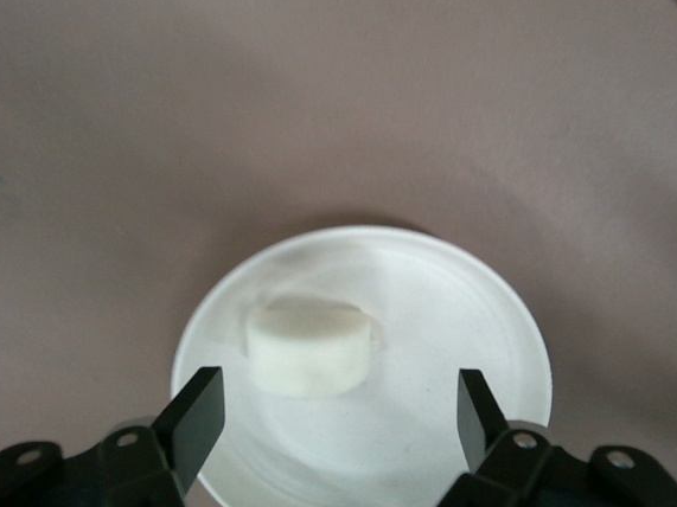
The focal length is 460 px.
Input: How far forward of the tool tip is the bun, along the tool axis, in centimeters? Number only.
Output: 6.6
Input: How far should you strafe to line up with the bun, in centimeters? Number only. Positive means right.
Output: -1.9
